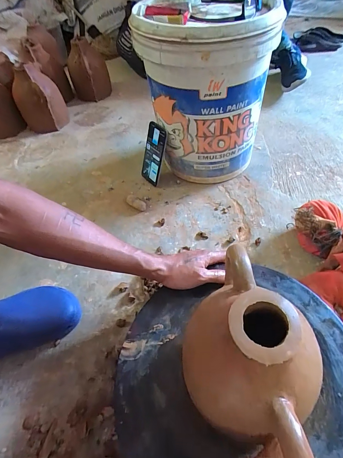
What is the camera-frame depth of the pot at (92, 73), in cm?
104.2
